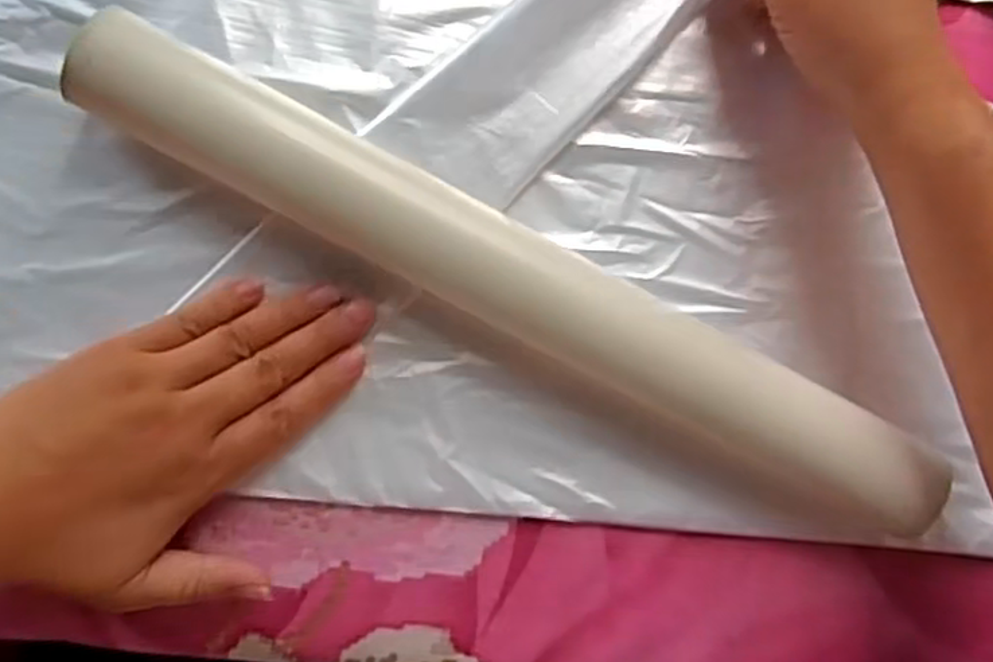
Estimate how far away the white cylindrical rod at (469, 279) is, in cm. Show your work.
Endpoints: (72, 50), (938, 514)
True size: about 37.4 cm
Size in the image = sqrt((938 - 72)^2 + (514 - 50)^2) = 982 px
Focal length: about 870 px
Depth = focal length * true size / size in the image = 870 * 37.4 / 982 = 33.1 cm
